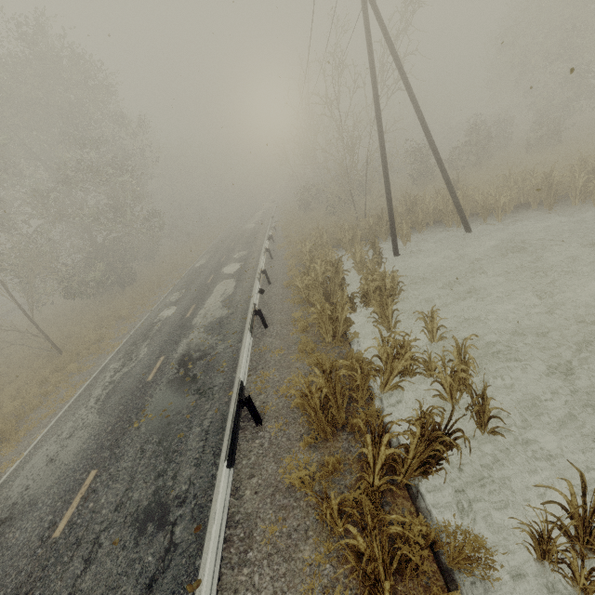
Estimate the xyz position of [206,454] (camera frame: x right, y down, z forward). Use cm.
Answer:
(-218, 376, 714)

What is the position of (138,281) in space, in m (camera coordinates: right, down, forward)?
(-14.87, -1.52, 27.75)

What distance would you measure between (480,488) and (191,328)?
12204 millimetres

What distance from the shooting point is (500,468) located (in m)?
5.62

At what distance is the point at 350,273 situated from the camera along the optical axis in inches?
612

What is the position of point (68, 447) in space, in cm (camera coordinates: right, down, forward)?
(-691, 453, 897)

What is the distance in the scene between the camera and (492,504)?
5.16 meters

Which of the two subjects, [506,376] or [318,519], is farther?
[506,376]

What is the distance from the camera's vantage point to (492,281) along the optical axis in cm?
1098

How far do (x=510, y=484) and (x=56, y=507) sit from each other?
9.82 metres

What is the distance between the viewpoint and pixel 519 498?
16.8ft

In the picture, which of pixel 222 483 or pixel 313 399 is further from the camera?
pixel 313 399

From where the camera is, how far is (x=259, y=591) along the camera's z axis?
182 inches

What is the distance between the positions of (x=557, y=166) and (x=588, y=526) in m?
22.2

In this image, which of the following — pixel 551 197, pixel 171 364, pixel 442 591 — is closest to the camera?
pixel 442 591

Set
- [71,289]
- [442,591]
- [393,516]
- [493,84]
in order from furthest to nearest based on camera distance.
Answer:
[493,84] → [71,289] → [442,591] → [393,516]

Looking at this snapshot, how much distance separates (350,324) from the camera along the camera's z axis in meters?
10.8

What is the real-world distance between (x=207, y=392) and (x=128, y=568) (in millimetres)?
4375

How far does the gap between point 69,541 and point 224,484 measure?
3769mm

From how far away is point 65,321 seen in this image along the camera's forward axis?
24078 millimetres

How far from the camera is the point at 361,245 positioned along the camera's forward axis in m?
15.7

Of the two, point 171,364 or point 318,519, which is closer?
point 318,519

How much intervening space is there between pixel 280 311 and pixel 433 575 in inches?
393
